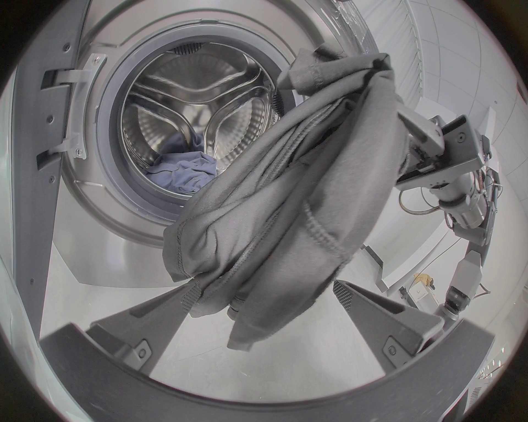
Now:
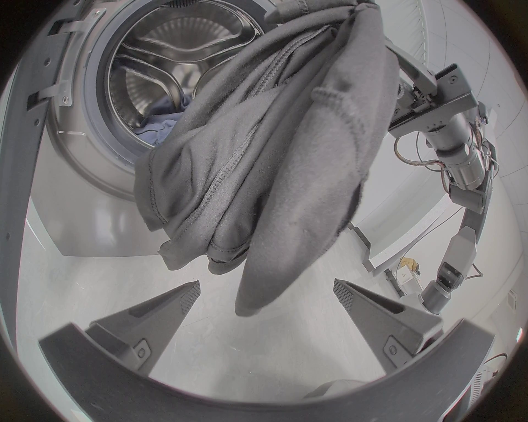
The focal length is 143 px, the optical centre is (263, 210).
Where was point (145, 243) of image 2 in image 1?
[161, 276]
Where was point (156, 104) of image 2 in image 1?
[169, 140]
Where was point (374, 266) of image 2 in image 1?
[388, 286]
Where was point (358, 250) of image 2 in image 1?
[370, 269]
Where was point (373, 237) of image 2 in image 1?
[385, 255]
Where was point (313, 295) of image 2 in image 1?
[325, 321]
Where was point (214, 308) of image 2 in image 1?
[227, 337]
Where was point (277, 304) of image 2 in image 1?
[288, 332]
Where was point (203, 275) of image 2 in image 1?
hidden
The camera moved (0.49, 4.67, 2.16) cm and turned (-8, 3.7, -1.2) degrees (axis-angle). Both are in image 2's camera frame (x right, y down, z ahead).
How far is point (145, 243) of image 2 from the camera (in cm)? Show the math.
Match in image 1: (161, 276)
Lens distortion: too large to triangulate
Depth ≈ 30.7 cm
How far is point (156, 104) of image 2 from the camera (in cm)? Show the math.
Match in image 1: (169, 140)
Lens distortion: too large to triangulate
Depth ≈ 30.1 cm
